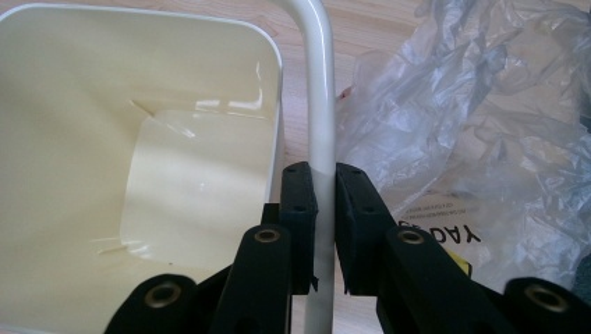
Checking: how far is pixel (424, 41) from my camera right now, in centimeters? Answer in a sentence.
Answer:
In this image, the depth of pixel (424, 41) is roughly 15.8 cm.
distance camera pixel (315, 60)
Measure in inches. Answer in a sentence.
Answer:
Pixel (315, 60) is at a depth of 3.5 in.
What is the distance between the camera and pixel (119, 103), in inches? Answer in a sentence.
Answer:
In this image, the depth of pixel (119, 103) is roughly 9.9 in.
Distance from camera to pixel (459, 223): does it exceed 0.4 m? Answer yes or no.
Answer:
No.
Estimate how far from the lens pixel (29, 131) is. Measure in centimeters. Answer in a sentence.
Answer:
Pixel (29, 131) sits 18.5 cm from the camera.
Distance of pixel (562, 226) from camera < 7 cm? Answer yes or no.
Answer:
No.
